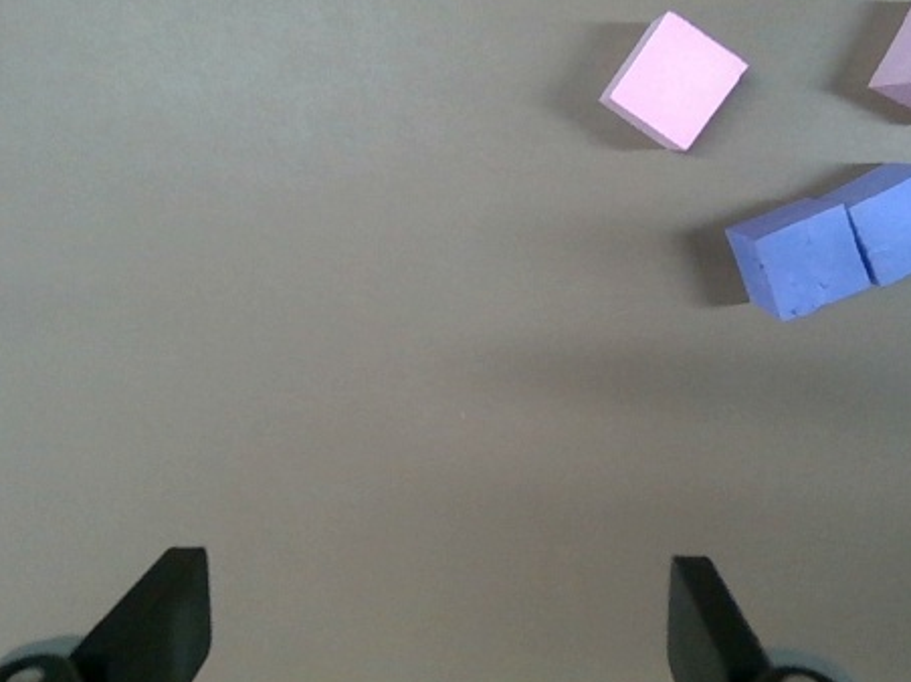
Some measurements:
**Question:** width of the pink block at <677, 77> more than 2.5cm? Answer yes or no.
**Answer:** yes

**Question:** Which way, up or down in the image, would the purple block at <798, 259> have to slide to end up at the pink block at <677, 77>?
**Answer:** up

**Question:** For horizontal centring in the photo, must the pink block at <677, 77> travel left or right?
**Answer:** left

